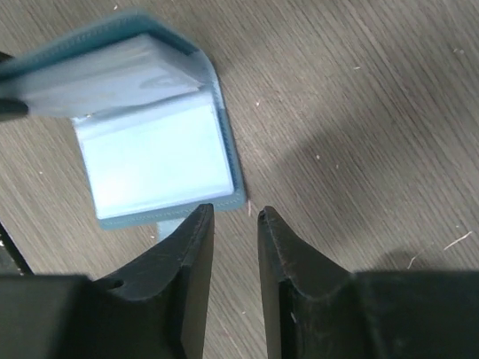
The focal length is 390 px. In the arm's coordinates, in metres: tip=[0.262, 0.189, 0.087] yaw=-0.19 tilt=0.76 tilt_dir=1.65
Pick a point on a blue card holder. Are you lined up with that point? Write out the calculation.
Blue card holder: at (158, 146)
Spot straight below the gripper: (267, 178)
Gap right in the picture ≈ -0.068 m
Gap up in the picture ≈ 0.018 m
Picture right, in the arm's axes = (cos(yaw), sin(yaw)) = (cos(-0.19), sin(-0.19)) = (0.982, -0.189)
Picture up, in the arm's axes = (-sin(yaw), cos(yaw)) = (0.189, 0.982)
Move = gap right · picture right + gap up · picture up = -0.068 · (0.982, -0.189) + 0.018 · (0.189, 0.982) = (-0.063, 0.031) m
Target = tip + move = (0.262, 0.189) + (-0.063, 0.031) = (0.199, 0.220) m
Distance to move = √((-0.063)² + 0.031²) = 0.070 m
Lined up (within 0.02 m)? 0.070 ≥ 0.02, so no
